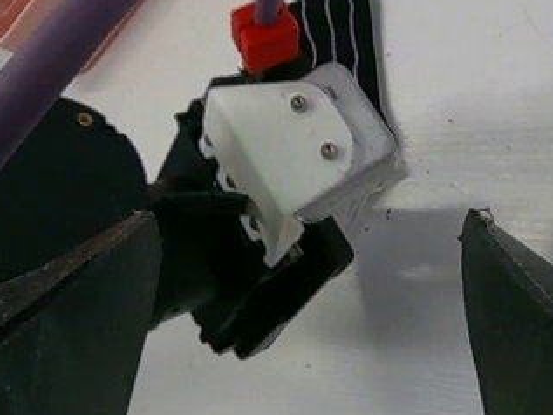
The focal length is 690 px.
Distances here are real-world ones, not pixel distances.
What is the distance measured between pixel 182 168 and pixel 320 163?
0.295 feet

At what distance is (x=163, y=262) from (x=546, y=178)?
0.196 m

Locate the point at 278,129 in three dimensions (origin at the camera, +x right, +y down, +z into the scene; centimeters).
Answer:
(0.1, -2.6, 22.6)

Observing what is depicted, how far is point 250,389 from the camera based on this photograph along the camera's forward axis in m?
0.423

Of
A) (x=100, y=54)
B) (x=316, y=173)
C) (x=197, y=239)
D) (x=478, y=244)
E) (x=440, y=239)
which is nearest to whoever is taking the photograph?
(x=478, y=244)

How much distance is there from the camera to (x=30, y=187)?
183 millimetres

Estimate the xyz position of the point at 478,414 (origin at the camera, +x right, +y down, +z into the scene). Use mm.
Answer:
(98, 99, 331)

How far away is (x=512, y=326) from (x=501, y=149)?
27.0cm

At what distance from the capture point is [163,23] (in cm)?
58.0

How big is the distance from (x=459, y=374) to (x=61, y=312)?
0.278 metres

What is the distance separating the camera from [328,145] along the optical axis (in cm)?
22.4

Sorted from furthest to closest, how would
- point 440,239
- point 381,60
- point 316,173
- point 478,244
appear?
point 381,60, point 440,239, point 316,173, point 478,244

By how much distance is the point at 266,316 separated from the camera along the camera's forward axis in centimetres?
30.8

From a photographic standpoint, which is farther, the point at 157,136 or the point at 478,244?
the point at 157,136

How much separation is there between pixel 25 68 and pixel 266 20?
129 millimetres

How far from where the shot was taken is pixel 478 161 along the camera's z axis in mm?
363

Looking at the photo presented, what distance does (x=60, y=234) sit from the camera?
7.19 inches

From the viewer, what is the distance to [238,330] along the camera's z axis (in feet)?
1.047

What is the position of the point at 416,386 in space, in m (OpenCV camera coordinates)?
(0.072, 0.091, 0.356)

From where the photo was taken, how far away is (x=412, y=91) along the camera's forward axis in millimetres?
403

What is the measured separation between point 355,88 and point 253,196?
0.053m

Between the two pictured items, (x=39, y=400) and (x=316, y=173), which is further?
(x=316, y=173)

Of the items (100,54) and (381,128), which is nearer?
(381,128)
